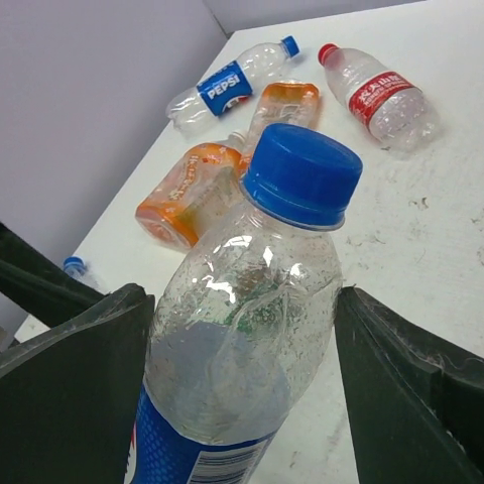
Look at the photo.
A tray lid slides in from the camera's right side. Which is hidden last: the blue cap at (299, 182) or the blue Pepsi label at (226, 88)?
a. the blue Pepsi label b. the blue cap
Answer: a
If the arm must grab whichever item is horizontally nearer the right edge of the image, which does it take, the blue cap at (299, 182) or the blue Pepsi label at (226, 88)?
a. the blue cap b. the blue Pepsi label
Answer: a
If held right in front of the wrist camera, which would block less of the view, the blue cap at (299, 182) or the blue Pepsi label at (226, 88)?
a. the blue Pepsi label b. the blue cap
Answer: b
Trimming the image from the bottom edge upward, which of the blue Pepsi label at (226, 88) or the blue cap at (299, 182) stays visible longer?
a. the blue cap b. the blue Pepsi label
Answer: b
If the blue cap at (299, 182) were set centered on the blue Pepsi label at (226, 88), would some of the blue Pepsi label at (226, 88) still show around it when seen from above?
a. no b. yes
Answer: b
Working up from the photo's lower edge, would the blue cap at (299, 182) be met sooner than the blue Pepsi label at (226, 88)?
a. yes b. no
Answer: a
